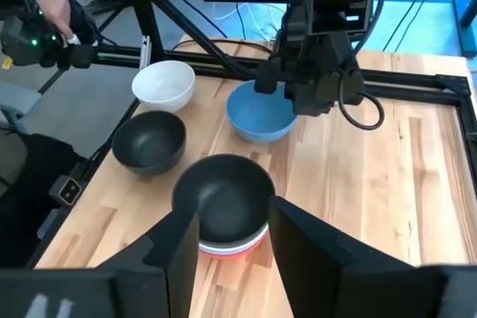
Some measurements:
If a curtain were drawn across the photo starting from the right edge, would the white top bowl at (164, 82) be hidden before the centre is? No
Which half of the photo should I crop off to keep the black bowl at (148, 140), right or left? Right
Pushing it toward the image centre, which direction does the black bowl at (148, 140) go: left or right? Right
